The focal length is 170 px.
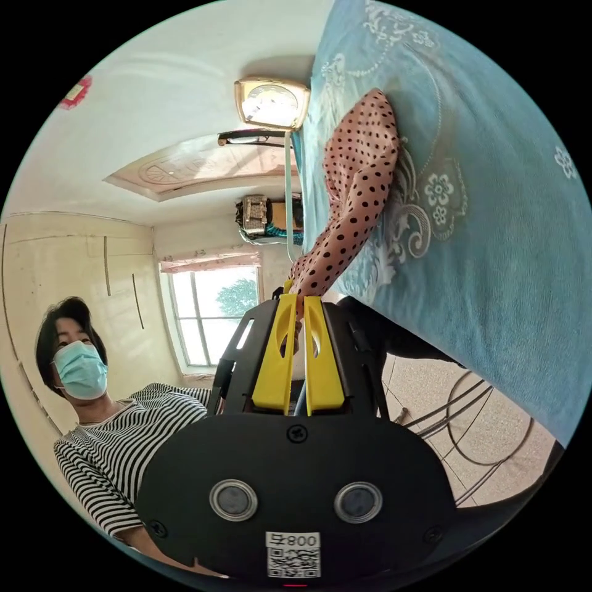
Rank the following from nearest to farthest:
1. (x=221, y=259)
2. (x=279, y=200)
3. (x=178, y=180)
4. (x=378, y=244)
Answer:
(x=378, y=244), (x=178, y=180), (x=279, y=200), (x=221, y=259)

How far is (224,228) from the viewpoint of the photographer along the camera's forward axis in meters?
3.422

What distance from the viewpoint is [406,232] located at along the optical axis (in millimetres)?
198

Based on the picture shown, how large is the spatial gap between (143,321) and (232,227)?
304.0 cm

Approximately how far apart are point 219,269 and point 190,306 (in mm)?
1521

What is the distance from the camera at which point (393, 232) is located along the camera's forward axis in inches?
8.85

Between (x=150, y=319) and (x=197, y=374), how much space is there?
209.1 centimetres

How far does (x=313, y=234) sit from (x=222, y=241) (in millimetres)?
3334

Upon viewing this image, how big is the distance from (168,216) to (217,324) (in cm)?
297.5

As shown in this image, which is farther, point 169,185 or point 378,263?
point 169,185

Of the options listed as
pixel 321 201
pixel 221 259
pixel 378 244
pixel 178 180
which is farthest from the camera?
pixel 221 259

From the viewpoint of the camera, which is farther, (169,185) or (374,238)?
(169,185)

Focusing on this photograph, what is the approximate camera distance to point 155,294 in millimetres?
3519

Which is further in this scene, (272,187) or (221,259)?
(221,259)

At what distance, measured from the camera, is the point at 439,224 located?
143 millimetres

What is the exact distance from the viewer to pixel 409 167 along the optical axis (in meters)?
0.161

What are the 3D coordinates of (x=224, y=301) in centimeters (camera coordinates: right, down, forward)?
(-191.9, -0.3, 423.9)

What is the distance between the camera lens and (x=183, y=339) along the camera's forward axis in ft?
14.506

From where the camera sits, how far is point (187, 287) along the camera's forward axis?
13.167 feet

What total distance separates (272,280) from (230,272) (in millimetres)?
1098

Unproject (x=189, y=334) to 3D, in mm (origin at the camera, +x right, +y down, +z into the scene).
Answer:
(-3204, 974, 4424)

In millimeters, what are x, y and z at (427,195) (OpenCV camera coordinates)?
(155, -127, 148)

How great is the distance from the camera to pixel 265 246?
3.688 metres
